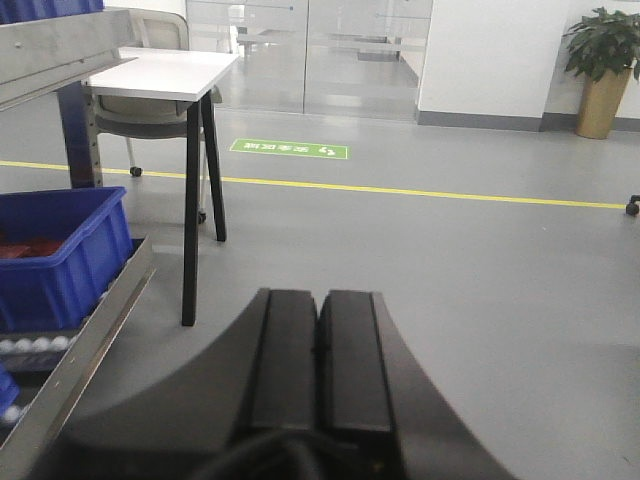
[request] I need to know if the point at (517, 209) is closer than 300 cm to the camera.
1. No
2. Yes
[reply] 2. Yes
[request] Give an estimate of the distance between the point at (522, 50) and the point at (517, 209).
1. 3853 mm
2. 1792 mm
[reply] 2. 1792 mm
